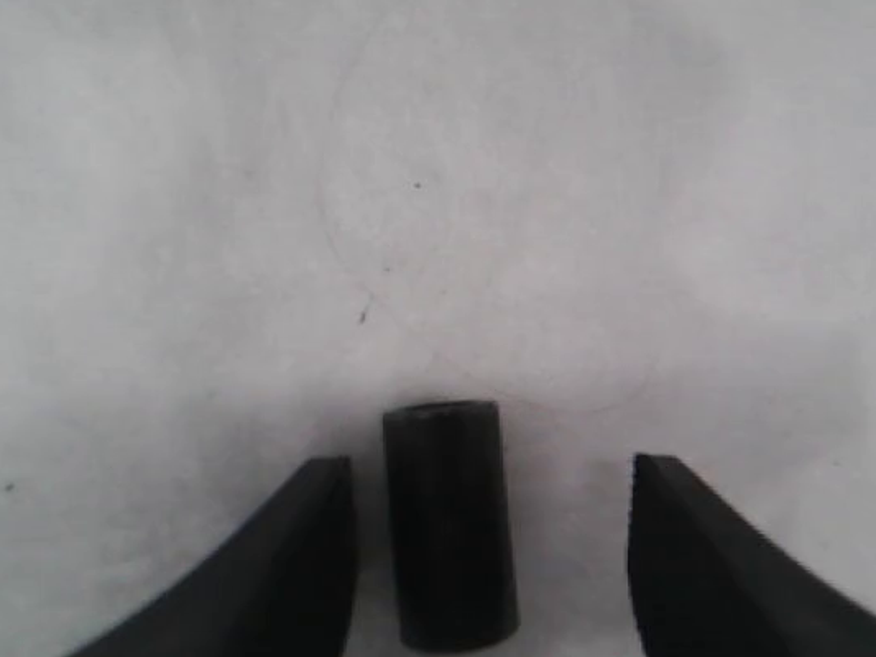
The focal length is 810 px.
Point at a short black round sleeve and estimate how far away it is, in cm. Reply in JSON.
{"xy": [447, 528], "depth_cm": 11.3}
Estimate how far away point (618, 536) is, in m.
0.142
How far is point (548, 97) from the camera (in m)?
0.142
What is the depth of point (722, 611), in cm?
8.2
